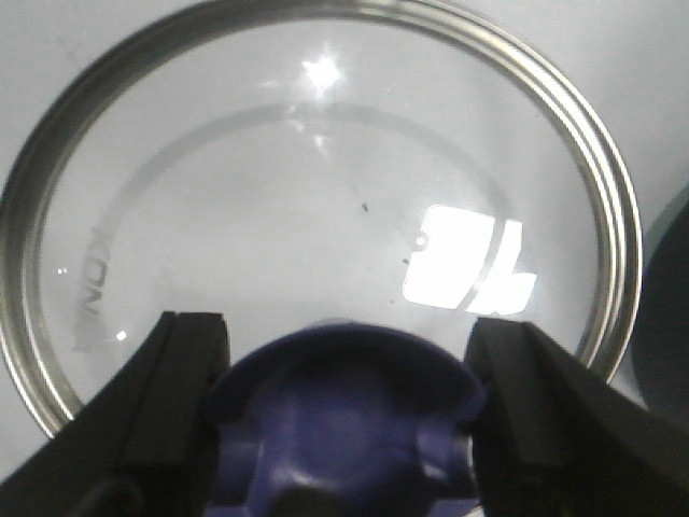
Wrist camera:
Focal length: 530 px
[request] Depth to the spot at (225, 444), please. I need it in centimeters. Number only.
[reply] 9.0
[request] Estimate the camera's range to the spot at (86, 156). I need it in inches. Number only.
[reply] 6.6
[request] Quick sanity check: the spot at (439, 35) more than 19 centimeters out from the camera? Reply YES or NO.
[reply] NO.
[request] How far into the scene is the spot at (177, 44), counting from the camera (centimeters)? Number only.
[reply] 13.7
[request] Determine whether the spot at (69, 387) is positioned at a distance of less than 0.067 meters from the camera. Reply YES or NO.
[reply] NO.
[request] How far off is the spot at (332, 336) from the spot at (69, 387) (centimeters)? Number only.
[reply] 9.4
